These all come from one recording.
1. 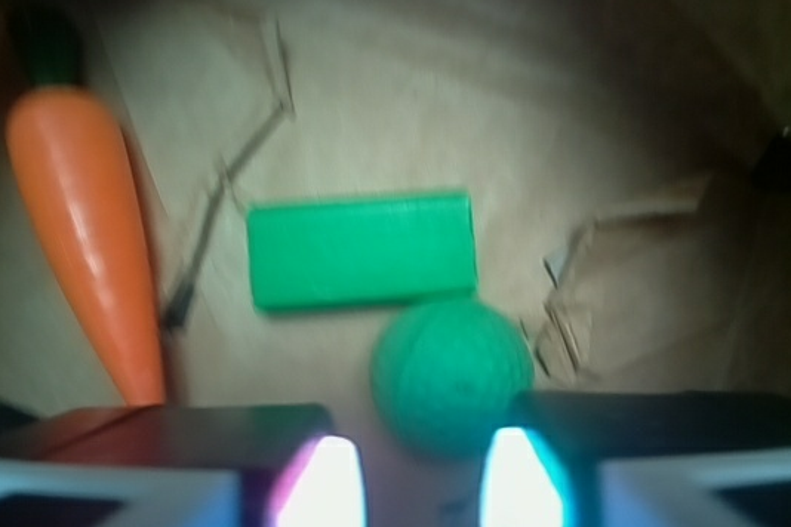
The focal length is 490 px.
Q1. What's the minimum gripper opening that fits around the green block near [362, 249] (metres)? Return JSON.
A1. {"answer_m": 0.030}

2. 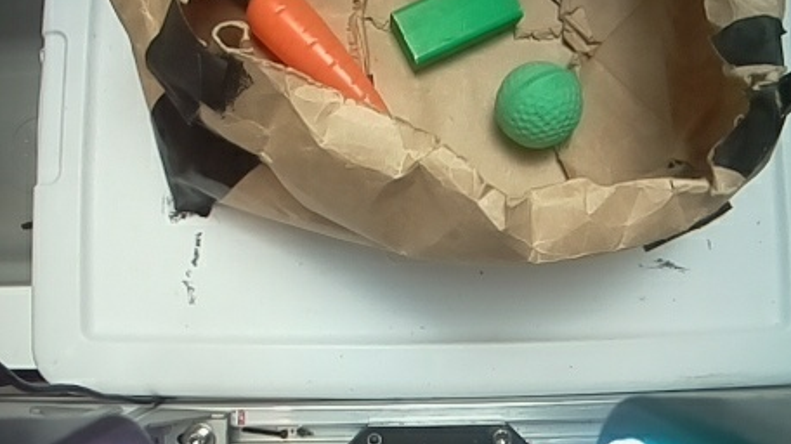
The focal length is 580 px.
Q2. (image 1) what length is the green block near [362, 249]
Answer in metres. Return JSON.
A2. {"answer_m": 0.061}

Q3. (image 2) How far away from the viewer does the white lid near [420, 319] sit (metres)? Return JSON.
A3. {"answer_m": 0.283}

